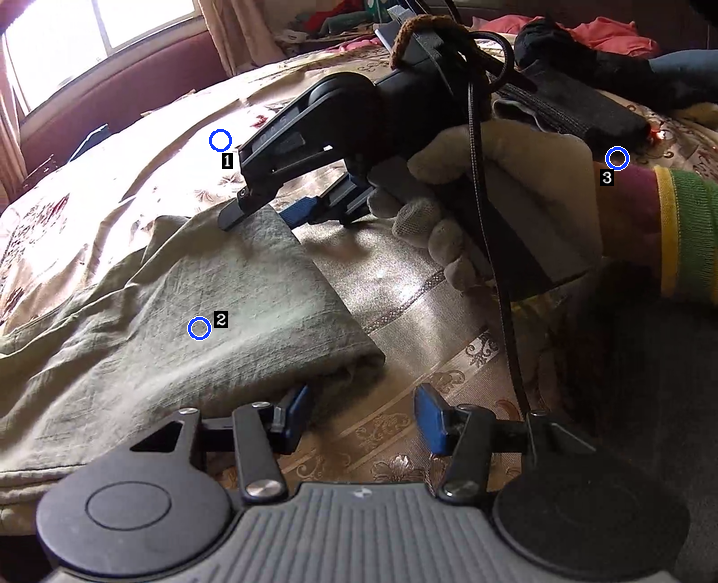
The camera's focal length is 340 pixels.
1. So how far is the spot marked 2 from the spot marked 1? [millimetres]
387
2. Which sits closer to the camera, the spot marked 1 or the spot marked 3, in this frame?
spot marked 3
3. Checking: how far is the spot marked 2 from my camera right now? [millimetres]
196
